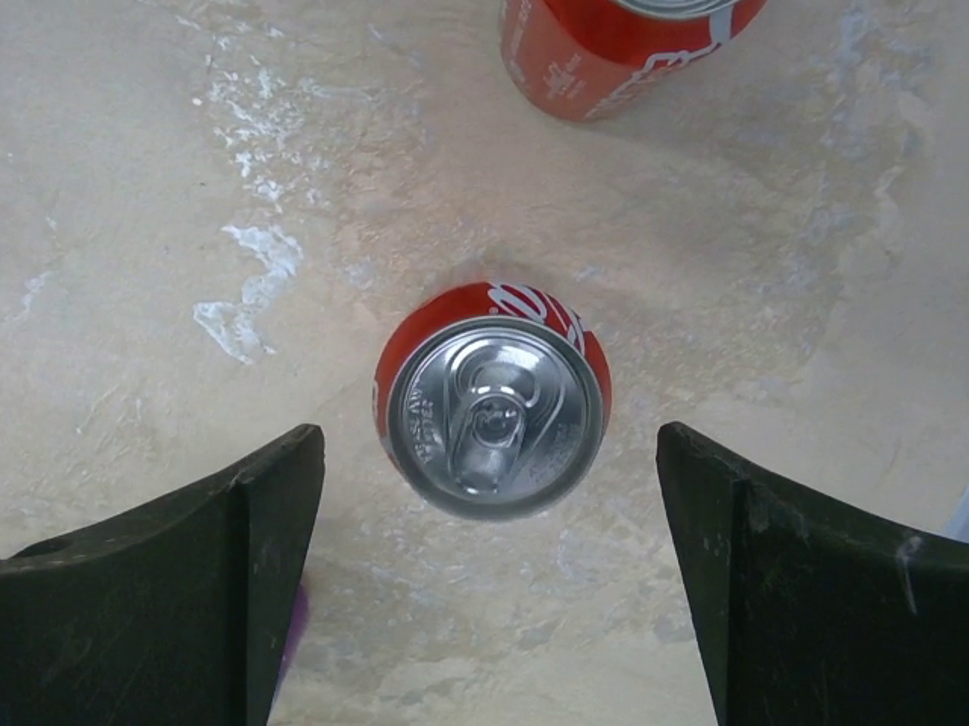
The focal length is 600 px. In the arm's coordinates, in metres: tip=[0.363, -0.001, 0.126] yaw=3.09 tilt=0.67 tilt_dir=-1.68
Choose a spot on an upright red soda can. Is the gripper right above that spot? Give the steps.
Upright red soda can: pixel (491, 400)
Spot straight below the gripper: (490, 434)
Offset right in the picture ≈ 0.001 m
Offset up in the picture ≈ 0.009 m
Picture right, in the arm's axes = (cos(yaw), sin(yaw)) = (cos(3.09), sin(3.09)) = (-0.999, 0.052)
Picture up, in the arm's axes = (-sin(yaw), cos(yaw)) = (-0.052, -0.999)
Move = offset right * picture right + offset up * picture up = 0.001 * (-0.999, 0.052) + 0.009 * (-0.052, -0.999) = (-0.001, -0.009) m
New position = tip + move = (0.363, -0.001) + (-0.001, -0.009) = (0.362, -0.010) m
Length of the move = sqrt((-0.001)^2 + (-0.009)^2) = 0.009 m
Lined up (within 0.02 m)? 0.009 < 0.02, so yes
